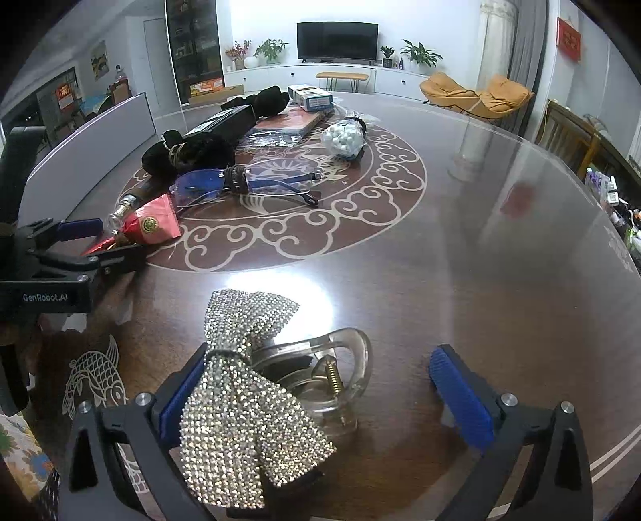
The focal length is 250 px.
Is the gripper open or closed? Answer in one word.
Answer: Open
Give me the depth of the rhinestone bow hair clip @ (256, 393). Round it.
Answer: Somewhere near 7 centimeters.
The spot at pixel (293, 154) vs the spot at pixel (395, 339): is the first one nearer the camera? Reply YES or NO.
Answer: NO
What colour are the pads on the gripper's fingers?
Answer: The pads are blue.
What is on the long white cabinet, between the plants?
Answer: a television
